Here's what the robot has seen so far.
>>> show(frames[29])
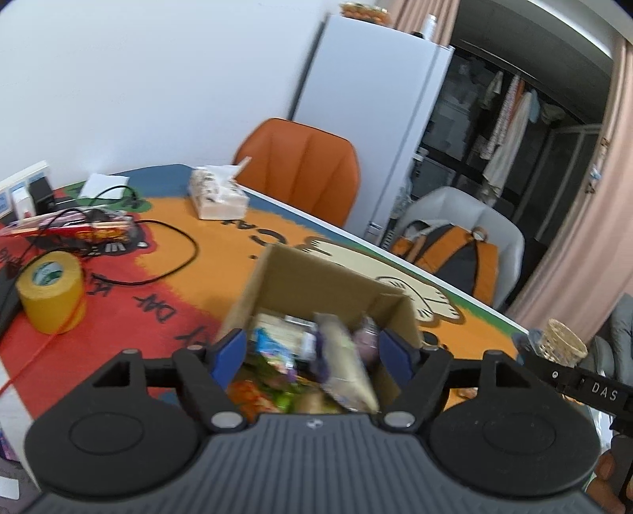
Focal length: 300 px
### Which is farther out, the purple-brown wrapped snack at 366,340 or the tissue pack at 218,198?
tissue pack

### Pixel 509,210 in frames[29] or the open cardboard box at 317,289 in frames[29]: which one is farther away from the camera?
pixel 509,210 in frames[29]

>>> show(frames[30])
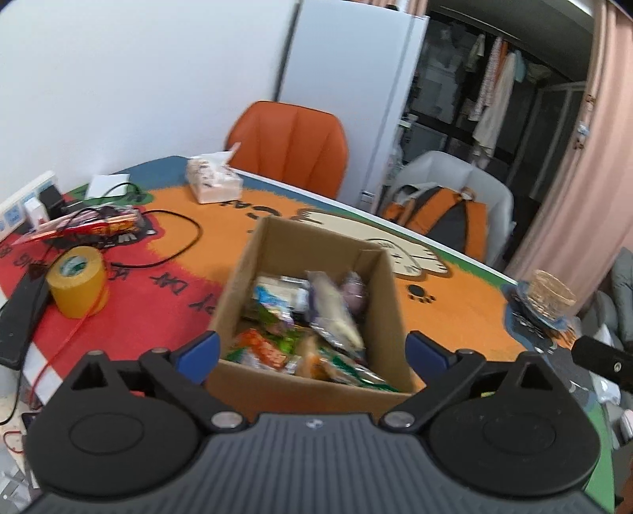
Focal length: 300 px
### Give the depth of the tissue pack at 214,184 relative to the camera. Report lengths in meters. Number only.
0.518

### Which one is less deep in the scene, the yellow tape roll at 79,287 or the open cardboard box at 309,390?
open cardboard box

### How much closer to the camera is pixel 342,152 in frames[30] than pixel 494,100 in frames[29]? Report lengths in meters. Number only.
0.799

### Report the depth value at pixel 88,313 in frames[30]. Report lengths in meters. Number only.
0.244

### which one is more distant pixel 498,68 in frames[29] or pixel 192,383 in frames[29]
pixel 498,68 in frames[29]

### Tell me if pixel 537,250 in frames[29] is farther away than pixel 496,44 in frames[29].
No

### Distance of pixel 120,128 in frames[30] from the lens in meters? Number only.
0.547

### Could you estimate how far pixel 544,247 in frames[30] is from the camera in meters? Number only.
1.369

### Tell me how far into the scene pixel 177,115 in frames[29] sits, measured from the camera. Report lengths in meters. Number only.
0.648

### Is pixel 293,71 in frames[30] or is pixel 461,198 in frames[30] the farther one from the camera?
pixel 293,71 in frames[30]

